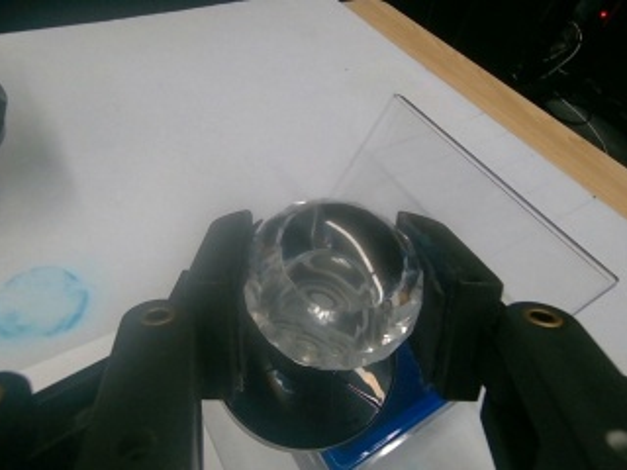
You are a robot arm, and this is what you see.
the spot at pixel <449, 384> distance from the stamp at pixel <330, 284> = 3.0 cm
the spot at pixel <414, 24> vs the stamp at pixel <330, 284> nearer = the stamp at pixel <330, 284>
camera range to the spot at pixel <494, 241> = 21.6 cm
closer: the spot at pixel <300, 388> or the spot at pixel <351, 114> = the spot at pixel <300, 388>
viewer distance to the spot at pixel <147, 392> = 5.6 cm
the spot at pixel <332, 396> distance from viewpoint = 9.7 cm
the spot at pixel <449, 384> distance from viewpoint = 8.5 cm
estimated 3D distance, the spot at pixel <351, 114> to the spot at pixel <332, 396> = 31.2 cm
